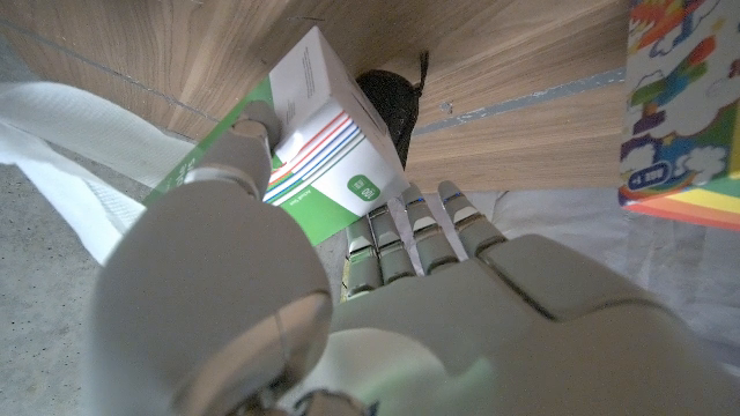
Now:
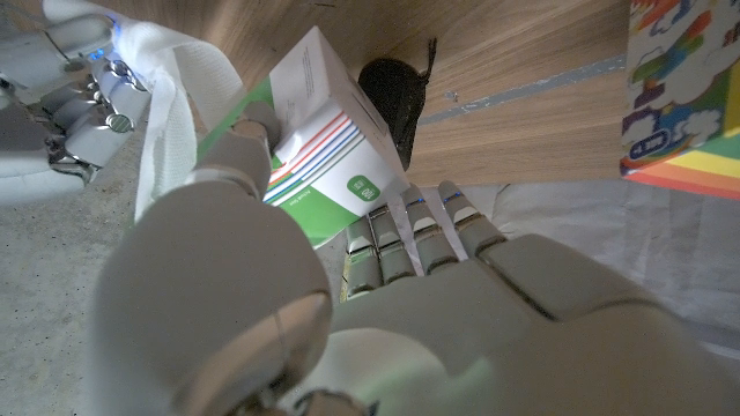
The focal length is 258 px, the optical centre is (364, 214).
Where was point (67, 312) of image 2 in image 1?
[64, 323]
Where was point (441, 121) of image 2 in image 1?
[436, 131]
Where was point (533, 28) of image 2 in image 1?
[528, 41]
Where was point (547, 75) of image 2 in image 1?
[544, 87]
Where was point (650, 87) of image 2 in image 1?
[649, 113]
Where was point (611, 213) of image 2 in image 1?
[612, 222]
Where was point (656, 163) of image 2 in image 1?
[656, 197]
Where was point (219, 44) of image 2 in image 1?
[208, 57]
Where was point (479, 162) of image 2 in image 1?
[477, 169]
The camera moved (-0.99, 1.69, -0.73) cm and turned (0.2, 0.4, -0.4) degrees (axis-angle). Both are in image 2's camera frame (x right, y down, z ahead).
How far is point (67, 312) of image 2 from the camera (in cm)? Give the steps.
Match in image 1: (64, 323)
Lens distortion: small, but non-square pixels can throw off triangulation
Estimated depth ≈ 55.1 cm
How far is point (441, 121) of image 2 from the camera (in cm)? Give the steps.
Match in image 1: (436, 131)
Lens distortion: small, but non-square pixels can throw off triangulation
Estimated depth ≈ 36.8 cm
